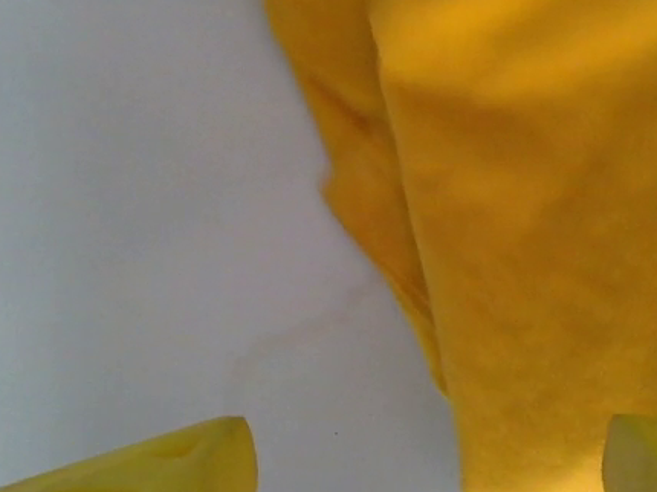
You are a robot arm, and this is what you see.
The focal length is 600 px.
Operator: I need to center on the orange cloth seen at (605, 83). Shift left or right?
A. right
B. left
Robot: A
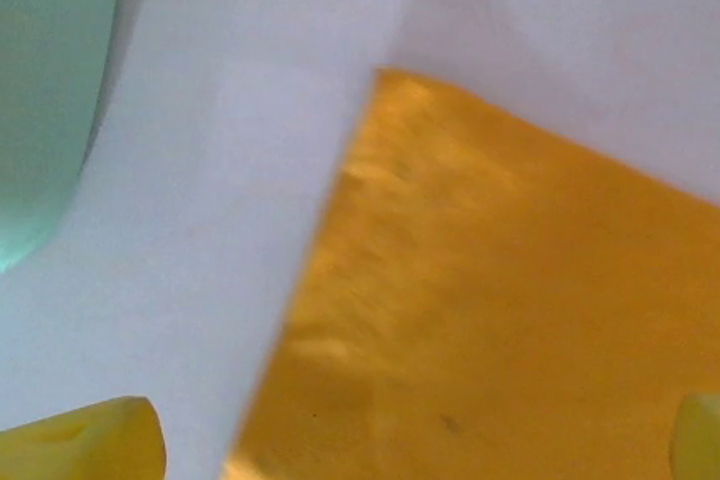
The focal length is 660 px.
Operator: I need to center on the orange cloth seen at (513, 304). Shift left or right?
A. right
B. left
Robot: A
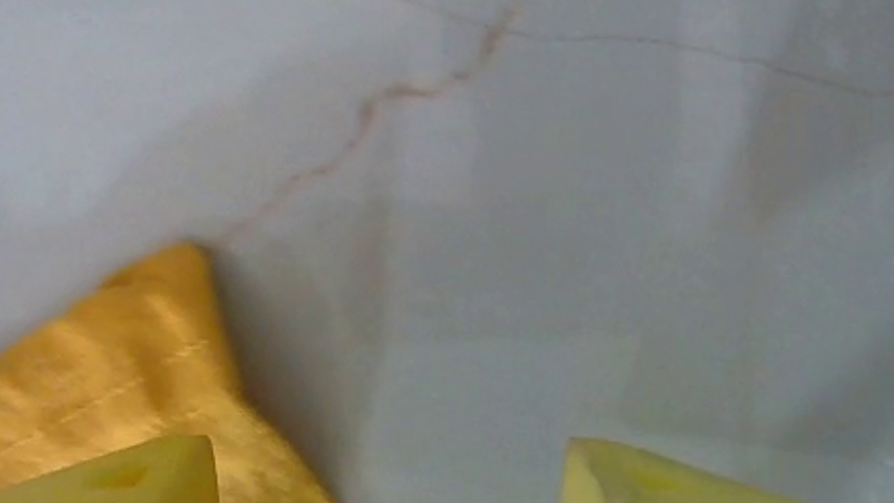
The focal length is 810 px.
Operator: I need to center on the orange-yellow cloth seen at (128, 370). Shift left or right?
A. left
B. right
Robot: A
